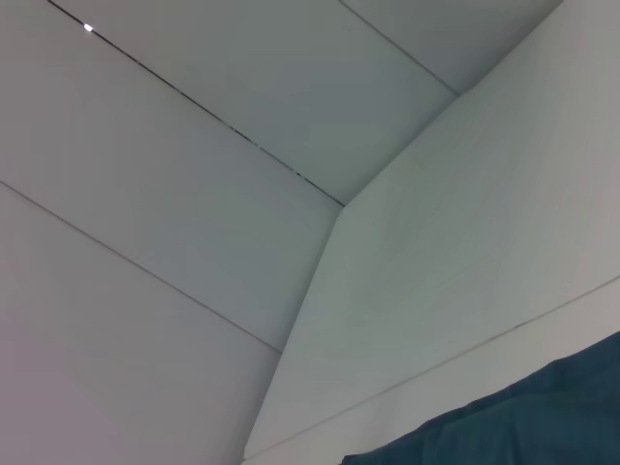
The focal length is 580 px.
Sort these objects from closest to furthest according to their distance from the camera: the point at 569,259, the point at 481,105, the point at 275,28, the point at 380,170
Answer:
the point at 569,259, the point at 481,105, the point at 275,28, the point at 380,170

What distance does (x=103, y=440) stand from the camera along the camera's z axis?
2.854 ft

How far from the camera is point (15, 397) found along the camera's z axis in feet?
2.745

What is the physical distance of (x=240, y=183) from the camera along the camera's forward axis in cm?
122.0

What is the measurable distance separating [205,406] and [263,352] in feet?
0.480

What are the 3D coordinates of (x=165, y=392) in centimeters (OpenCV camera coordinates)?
(-24.1, 25.3, 94.8)

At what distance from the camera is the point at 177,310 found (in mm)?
1025

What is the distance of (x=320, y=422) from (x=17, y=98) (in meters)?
0.791

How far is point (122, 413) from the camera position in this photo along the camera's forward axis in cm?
90.0

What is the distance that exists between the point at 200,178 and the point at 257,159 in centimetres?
14.8

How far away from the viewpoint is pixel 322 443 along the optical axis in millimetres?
691

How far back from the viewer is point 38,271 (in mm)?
942

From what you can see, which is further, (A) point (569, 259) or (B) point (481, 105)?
(B) point (481, 105)

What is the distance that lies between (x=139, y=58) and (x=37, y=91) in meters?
0.203

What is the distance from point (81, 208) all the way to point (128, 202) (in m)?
0.082

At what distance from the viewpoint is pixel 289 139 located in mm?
1211

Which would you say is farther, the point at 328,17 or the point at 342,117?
the point at 342,117

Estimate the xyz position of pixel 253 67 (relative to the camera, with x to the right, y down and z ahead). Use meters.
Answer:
(-0.116, -0.313, 1.098)

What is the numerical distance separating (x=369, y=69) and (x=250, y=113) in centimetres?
28.5

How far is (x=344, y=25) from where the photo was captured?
973 millimetres

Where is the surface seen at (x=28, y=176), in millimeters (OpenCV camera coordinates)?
(-488, -99, 1007)

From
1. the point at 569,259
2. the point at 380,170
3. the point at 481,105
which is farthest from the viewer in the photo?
the point at 380,170

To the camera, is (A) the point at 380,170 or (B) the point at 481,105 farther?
(A) the point at 380,170
